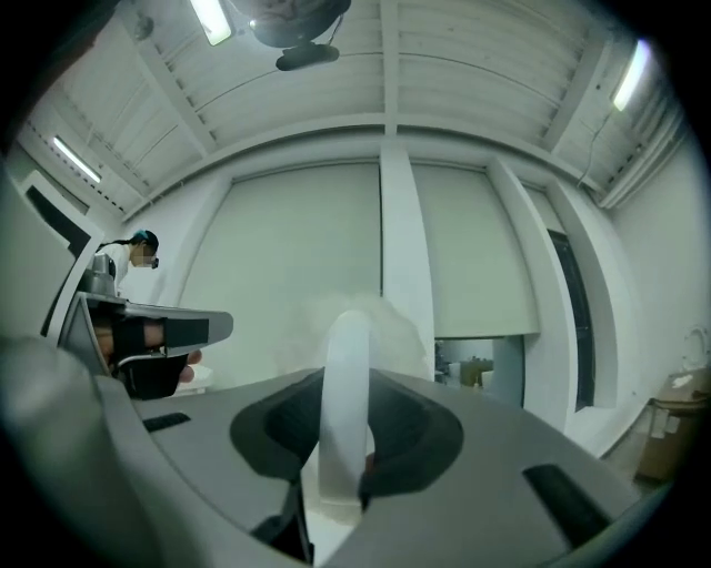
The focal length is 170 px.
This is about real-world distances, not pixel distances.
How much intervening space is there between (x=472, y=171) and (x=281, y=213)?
187.1 cm

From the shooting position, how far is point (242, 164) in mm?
1401

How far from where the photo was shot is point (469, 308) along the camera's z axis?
88.2 centimetres

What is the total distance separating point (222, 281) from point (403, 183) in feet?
5.04

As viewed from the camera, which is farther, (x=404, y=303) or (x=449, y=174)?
(x=449, y=174)

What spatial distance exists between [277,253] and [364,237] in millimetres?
638

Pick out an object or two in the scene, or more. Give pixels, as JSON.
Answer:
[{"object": "white handle", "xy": [346, 378]}]

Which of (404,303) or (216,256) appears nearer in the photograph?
(404,303)

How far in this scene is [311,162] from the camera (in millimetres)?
1447

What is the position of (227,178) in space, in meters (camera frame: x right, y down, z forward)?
(-1.473, -1.263, 1.478)

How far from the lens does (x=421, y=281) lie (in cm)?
80.7

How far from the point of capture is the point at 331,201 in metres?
1.27

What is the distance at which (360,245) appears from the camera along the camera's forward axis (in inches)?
43.27

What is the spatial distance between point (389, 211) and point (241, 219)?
51.77 inches

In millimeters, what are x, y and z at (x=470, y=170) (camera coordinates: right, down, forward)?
(1159, -1157, 1276)

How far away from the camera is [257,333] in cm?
94.8

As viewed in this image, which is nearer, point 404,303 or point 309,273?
point 404,303

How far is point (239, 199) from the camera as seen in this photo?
1.45 metres
